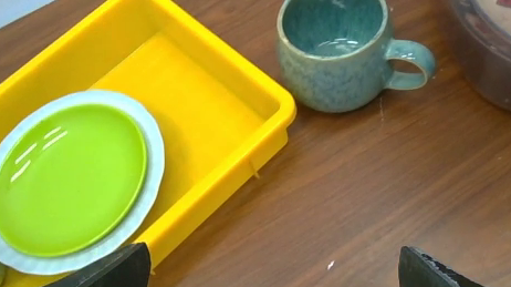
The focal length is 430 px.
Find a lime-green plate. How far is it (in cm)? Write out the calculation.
Position in the image: (69, 181)
Edge pixels: (8, 242), (131, 119)
Size in the image = sqrt((131 - 8)**2 + (242 - 119)**2) = 174 px
Real size ~ 14.8 cm
Distance from the camera = focal length * real size / size in the image = 430 * 14.8 / 174 = 36.6 cm
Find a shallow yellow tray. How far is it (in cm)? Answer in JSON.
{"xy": [223, 115], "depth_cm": 43.2}
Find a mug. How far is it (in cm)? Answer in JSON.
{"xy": [341, 42], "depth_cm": 43.3}
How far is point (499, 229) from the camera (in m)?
0.351
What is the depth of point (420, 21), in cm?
44.4
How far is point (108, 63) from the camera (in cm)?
46.9
